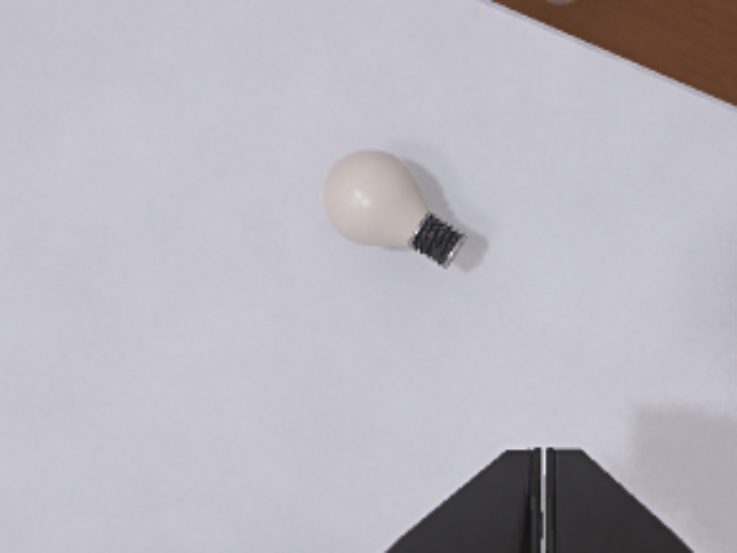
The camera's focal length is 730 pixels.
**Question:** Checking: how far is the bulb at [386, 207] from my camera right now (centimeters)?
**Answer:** 19.3 centimeters.

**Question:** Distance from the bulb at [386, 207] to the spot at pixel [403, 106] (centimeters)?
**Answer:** 3.8 centimeters.

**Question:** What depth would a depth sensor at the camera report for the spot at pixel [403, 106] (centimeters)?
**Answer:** 21.4 centimeters.

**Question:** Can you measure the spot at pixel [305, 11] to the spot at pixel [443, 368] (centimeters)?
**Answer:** 11.1 centimeters.

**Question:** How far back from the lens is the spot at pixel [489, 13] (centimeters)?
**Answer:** 20.6 centimeters.

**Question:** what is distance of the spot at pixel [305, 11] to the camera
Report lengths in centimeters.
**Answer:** 21.9 centimeters.

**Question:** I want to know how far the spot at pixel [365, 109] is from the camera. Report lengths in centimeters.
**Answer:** 21.7 centimeters.

